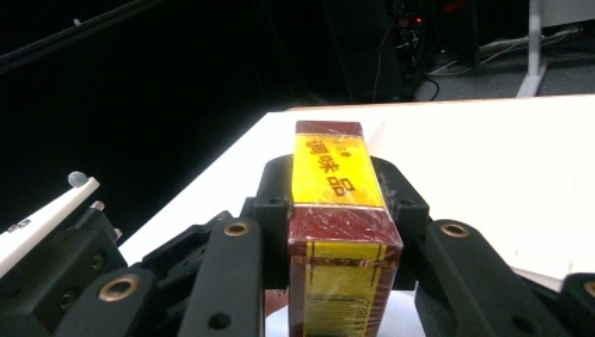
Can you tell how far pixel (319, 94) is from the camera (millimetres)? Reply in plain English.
The depth of pixel (319, 94) is 1730 millimetres.

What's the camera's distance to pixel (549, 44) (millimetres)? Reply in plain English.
Looking through the camera, pixel (549, 44) is about 1679 millimetres away.

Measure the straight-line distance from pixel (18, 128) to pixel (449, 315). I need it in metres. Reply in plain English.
The actual distance between pixel (18, 128) and pixel (449, 315) is close to 1.145 metres.

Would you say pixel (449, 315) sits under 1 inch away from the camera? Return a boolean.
false

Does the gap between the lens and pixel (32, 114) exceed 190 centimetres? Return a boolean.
false

